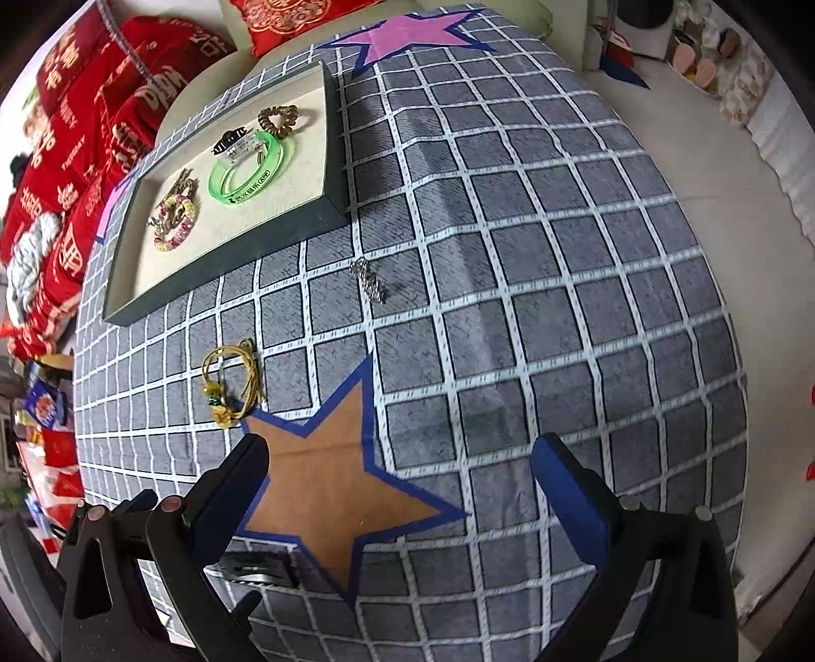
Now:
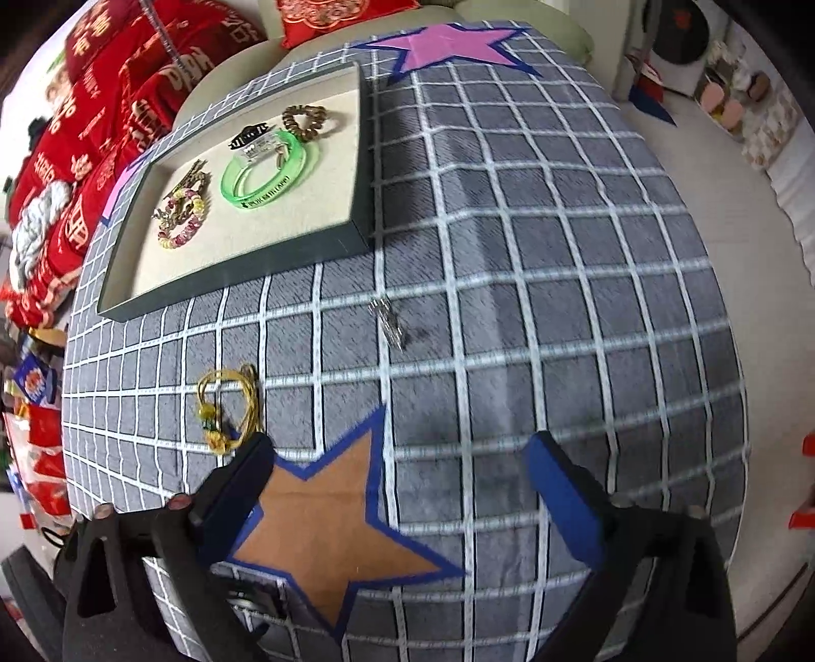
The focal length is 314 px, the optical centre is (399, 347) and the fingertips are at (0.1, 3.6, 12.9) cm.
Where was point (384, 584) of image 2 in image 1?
[388, 536]
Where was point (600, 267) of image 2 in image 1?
[561, 211]
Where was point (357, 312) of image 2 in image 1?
[340, 276]
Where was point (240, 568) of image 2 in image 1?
[252, 539]
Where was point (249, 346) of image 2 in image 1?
[247, 323]
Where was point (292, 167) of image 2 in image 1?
[272, 162]
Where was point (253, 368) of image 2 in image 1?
[251, 341]
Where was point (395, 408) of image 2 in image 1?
[380, 357]
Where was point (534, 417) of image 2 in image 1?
[512, 351]
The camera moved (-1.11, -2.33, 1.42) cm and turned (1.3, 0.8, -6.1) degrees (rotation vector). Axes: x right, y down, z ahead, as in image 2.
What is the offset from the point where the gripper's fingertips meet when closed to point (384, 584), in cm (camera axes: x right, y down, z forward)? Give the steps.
Match in image 1: (388, 536)
Lens distortion: too large to triangulate
Depth ≈ 13.7 cm
Right of the camera ≈ -0.8 cm
Down from the camera ≈ 13.1 cm
From the fingertips = (right, down, depth) − fingertips = (-0.8, 13.1, 13.7) − (0.1, 3.6, 12.9) = (-0.9, 9.5, 0.8) cm
Between the fingers? no
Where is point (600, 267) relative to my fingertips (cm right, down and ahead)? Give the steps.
Match in image 1: (561, 211)
Lens distortion: too large to triangulate
Depth ≈ 15.0 cm
Right of the camera ≈ 11.7 cm
Down from the camera ≈ -4.6 cm
From the fingertips = (right, down, depth) − fingertips = (11.7, -4.6, 15.0) − (0.1, 3.6, 12.9) = (11.6, -8.2, 2.1) cm
Between the fingers? no
